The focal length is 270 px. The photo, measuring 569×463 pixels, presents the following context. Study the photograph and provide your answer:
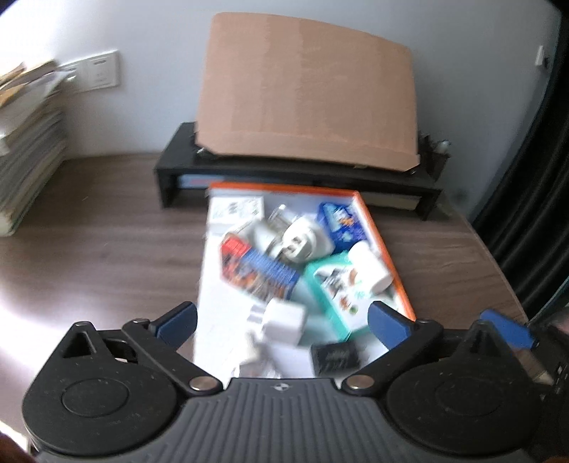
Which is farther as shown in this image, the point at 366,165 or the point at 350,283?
the point at 366,165

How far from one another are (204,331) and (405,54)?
23.44 inches

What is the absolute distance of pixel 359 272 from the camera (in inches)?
11.72

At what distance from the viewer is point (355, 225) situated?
379 mm

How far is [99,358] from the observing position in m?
0.061

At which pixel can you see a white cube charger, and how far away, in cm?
(285, 310), 25.5 cm

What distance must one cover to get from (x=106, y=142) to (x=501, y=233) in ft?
3.940

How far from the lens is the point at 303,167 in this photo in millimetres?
395

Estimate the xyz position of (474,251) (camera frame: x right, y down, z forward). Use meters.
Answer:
(0.390, 0.017, 0.442)

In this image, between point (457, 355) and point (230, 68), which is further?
point (230, 68)

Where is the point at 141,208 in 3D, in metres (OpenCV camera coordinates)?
(-0.237, -0.057, 0.396)

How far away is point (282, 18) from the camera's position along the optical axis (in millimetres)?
349

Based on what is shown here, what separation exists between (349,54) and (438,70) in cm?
26.8

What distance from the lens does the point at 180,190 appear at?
0.439 m

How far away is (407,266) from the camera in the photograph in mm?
386

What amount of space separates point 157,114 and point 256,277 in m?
0.447

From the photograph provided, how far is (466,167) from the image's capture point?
665 mm

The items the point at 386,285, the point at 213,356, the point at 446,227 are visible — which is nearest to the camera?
the point at 213,356
